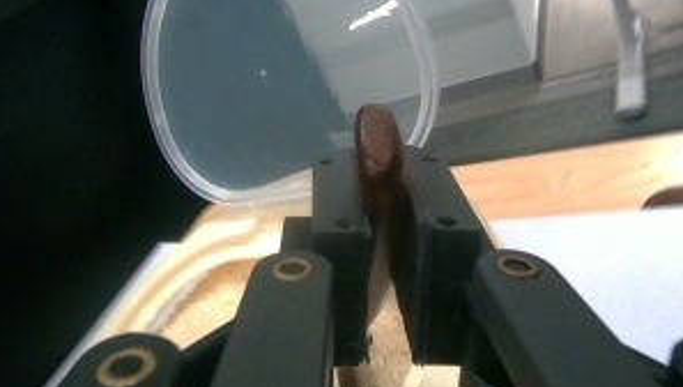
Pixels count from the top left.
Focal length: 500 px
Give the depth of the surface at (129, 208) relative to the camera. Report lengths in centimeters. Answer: About 128.5 cm.
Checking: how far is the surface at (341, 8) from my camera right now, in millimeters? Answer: Approximately 192 mm.
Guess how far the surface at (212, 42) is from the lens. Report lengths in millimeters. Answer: Approximately 236 mm.
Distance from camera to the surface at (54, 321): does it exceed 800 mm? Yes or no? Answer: yes
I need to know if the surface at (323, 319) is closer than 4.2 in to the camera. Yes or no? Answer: yes
